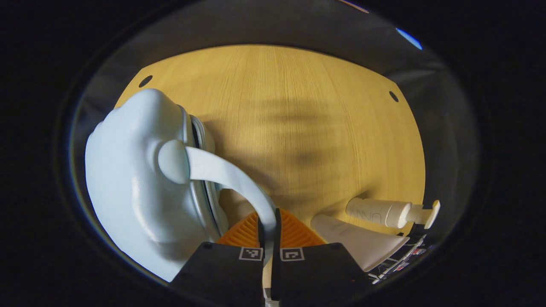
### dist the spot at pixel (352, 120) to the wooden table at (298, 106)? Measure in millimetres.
123 mm

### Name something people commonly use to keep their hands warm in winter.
Gloves or mittens

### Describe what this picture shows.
A fisheye view from a gripper shows a pale blue object with a curved handle-like band on the left of a wooden table, with a light-coloured tube or bottle at the lower right.

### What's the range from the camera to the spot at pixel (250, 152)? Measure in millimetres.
213 mm

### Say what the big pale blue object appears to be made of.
It appears to be made of smooth, hard plastic.

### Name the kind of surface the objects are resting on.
A light wood-grain tabletop

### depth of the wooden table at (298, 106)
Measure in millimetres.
243 mm

